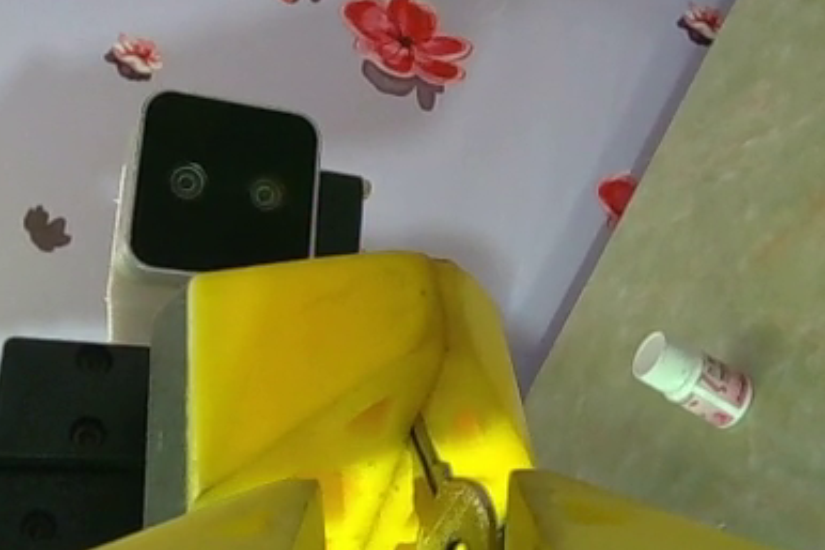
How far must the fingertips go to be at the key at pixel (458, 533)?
0.5 centimeters

